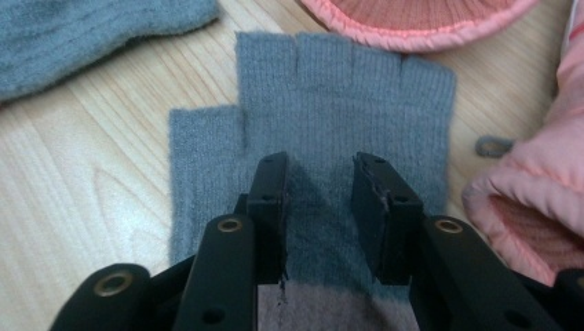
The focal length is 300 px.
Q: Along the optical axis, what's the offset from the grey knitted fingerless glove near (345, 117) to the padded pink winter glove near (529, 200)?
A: -0.026 m
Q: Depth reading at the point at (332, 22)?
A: 0.134 m
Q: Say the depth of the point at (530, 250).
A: 0.098 m
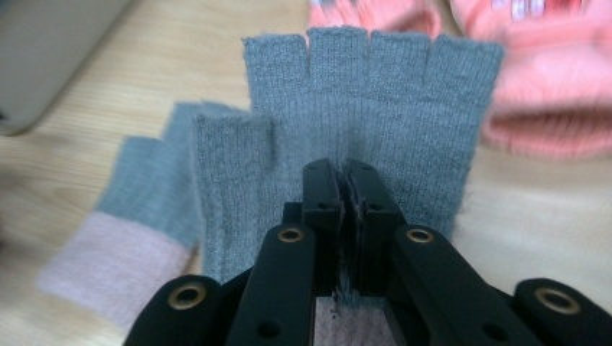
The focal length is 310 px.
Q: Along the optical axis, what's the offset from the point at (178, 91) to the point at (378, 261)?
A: -0.194 m
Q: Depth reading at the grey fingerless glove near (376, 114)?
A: 0.114 m
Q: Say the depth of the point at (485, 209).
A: 0.175 m
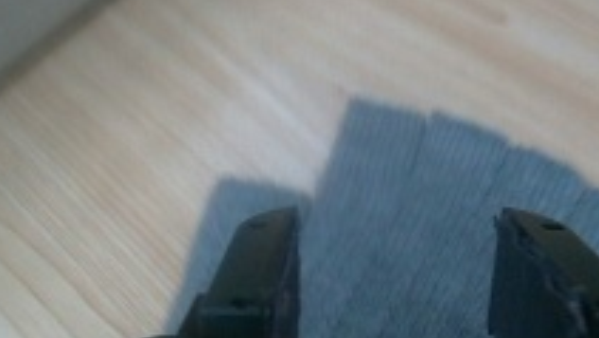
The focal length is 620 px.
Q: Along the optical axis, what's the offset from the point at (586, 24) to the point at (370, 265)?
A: -0.049 m
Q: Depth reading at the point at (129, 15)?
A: 0.229 m
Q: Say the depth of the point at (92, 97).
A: 0.210 m
